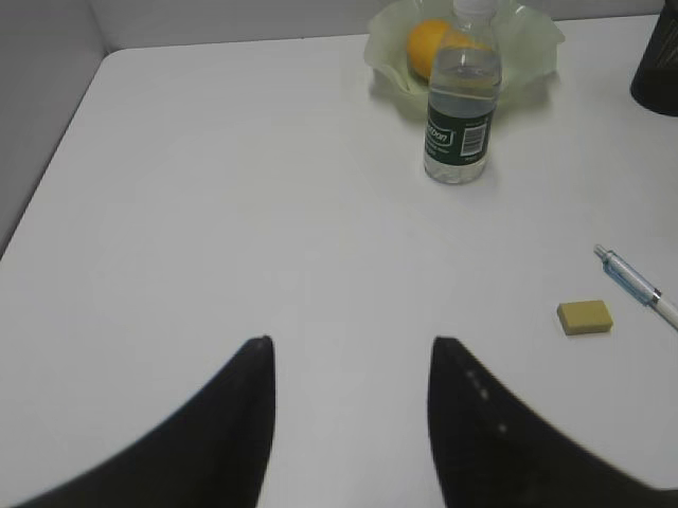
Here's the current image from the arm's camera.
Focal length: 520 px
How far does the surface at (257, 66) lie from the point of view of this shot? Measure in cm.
Approximately 64.8 cm.
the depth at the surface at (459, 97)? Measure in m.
Roughly 0.426 m from the viewpoint.
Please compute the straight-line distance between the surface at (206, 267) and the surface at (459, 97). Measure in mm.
Roughly 253 mm.
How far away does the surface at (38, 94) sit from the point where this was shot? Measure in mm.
Approximately 532 mm.
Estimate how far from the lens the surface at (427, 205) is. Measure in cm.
47.6 cm.
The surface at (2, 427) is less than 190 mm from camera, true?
No
